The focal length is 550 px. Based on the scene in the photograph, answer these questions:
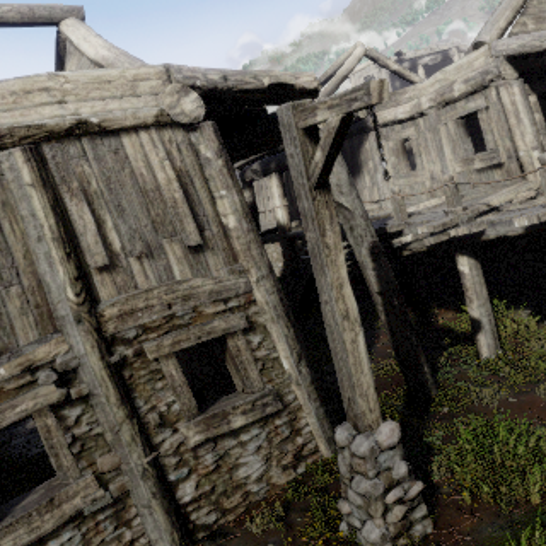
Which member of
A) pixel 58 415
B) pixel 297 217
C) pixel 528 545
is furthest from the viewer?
pixel 297 217

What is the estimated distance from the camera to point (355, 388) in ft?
19.5

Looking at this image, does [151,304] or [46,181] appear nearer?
[46,181]

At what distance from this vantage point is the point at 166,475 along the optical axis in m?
6.98

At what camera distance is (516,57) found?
34.1 ft

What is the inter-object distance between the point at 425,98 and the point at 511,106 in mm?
2546

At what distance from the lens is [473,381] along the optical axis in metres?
9.34

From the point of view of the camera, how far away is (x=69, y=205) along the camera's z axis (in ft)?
21.6

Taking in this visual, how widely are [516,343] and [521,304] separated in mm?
1483

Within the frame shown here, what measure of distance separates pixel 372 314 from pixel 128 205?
9.33m

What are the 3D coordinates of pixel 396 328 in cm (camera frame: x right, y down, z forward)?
(200, 85, 888)

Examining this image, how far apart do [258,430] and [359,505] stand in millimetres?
1915

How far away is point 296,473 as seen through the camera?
789cm

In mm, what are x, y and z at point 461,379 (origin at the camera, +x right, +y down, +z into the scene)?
(3288, 1803, 9632)

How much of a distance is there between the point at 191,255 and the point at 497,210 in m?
6.01

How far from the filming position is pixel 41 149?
21.4 feet

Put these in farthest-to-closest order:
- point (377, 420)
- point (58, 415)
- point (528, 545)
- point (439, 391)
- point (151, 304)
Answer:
point (439, 391), point (151, 304), point (58, 415), point (377, 420), point (528, 545)

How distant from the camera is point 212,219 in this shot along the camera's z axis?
7491 mm

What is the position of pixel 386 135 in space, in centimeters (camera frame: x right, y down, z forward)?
(310, -378, 1444)

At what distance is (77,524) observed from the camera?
6488 mm

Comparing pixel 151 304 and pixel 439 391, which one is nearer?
pixel 151 304

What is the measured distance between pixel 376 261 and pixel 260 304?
2142 mm

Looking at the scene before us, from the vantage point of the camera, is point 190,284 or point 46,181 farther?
point 190,284
